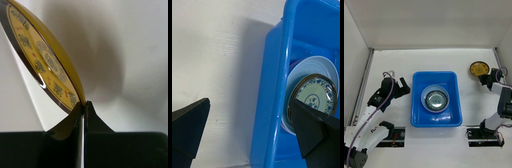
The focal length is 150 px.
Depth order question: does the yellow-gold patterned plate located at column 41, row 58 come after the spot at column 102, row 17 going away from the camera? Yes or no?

yes

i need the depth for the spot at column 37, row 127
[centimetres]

approximately 70.5 centimeters

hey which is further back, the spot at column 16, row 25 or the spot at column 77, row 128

the spot at column 16, row 25

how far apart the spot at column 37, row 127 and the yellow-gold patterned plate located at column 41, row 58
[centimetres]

approximately 59.6 centimeters

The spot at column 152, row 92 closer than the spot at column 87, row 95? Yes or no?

yes

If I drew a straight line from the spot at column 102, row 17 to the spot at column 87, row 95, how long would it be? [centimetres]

approximately 12.2 centimeters

